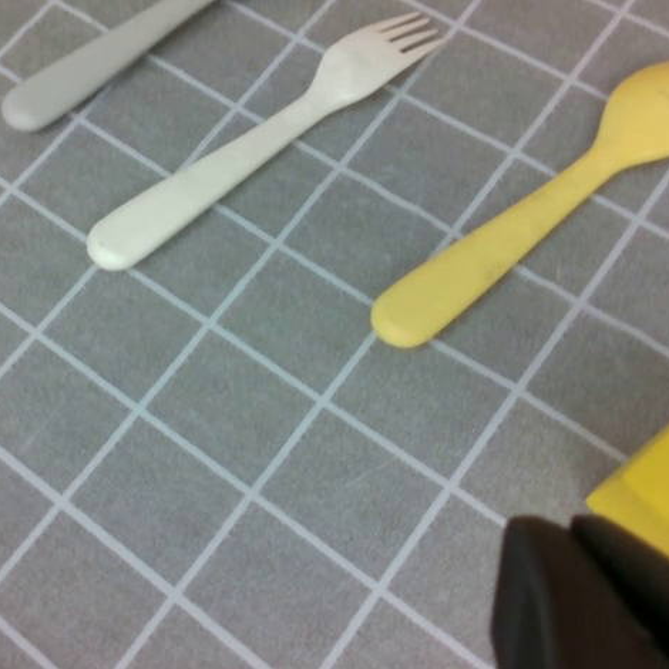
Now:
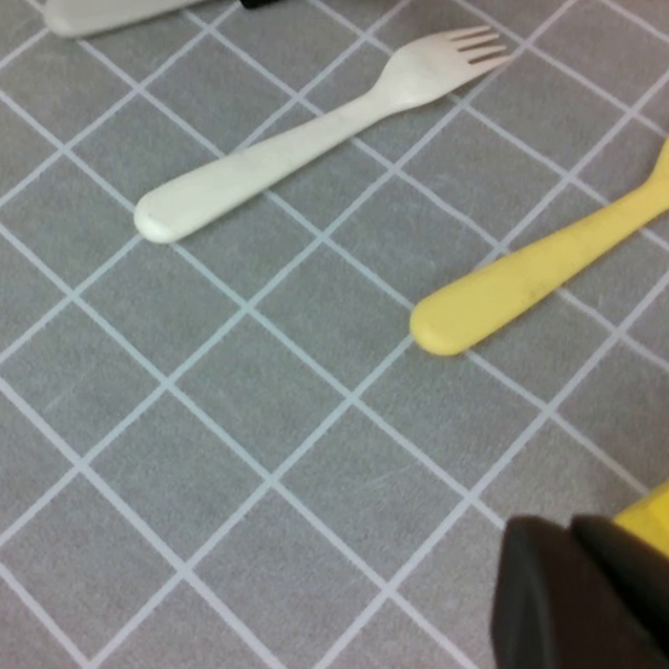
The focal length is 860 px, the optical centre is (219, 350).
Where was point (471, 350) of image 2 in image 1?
[435, 339]
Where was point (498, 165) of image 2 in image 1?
[443, 150]
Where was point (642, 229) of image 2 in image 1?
[593, 196]
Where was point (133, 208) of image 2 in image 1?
[85, 239]
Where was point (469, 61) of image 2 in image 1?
[401, 50]
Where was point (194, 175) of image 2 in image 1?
[141, 199]
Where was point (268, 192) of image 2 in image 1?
[217, 206]
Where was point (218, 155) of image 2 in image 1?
[164, 175]
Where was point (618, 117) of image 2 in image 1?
[557, 86]
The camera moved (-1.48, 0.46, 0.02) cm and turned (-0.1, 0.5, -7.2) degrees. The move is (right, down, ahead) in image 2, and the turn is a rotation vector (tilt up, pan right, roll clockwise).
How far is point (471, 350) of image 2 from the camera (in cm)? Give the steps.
In image 1: (435, 339)
Lens distortion: small
Without the rotation = (435, 339) rotated by (0.1, -0.5, 7.2) degrees = (427, 364)
Shift in x = 427 - 471 = -44 px
Pixels from centre = 427 - 219 = 208 px
Depth = (focal length * move right - pixels from centre * move ahead) / shift = (860 * (-1.48) - 208 * 0.02) / (-44) = (-1272.8 - 4.16) / (-44) = -1276.96 / (-44) = 29.0 cm
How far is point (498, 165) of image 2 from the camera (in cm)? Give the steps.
In image 1: (443, 150)
Lens distortion: small
Without the rotation = (443, 150) rotated by (0.1, -0.5, 7.2) degrees = (458, 178)
Shift in x = 458 - 498 = -40 px
Pixels from centre = 458 - 219 = 239 px
Depth = (focal length * move right - pixels from centre * move ahead) / shift = (860 * (-1.48) - 239 * 0.02) / (-40) = (-1272.8 - 4.78) / (-40) = -1277.58 / (-40) = 31.9 cm
